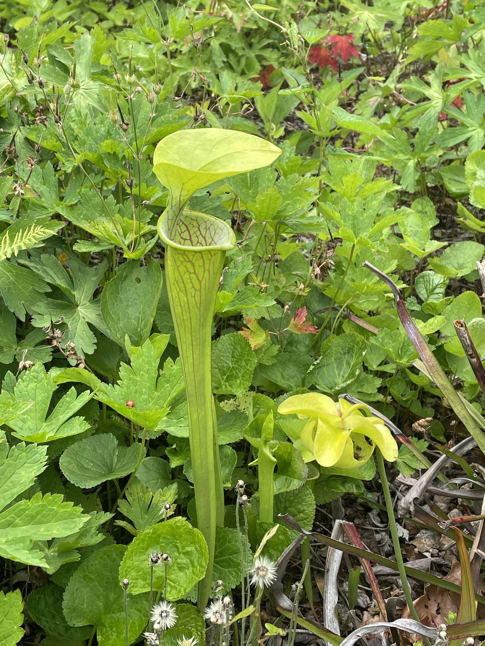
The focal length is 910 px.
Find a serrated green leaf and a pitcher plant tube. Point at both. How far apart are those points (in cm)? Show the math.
Serrated green leaf: pixel (145, 384), depth ≈ 95.4 cm
Pitcher plant tube: pixel (198, 290), depth ≈ 84.2 cm
Gap across the image ≈ 11.3 cm
Depth gap = 95.4 - 84.2 = 11.2 cm
Straight-line distance = sqrt(gap across the image^2 + depth gap^2) = sqrt(11.3^2 + 11.2^2) = 15.9 cm
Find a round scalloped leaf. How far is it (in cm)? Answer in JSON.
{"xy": [179, 554], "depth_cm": 92.2}
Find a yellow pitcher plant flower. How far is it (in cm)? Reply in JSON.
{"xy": [339, 430], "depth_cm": 88.1}
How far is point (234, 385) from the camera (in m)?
1.09
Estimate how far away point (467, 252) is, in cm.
141.3
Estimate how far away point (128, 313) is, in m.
1.09
